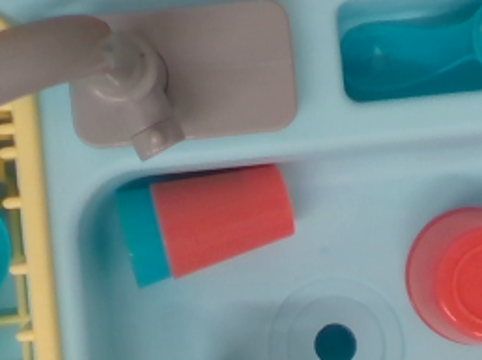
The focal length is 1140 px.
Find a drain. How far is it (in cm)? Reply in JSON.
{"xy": [335, 332], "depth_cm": 49.4}
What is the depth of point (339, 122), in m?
0.435
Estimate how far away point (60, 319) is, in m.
0.430
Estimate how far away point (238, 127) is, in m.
0.423
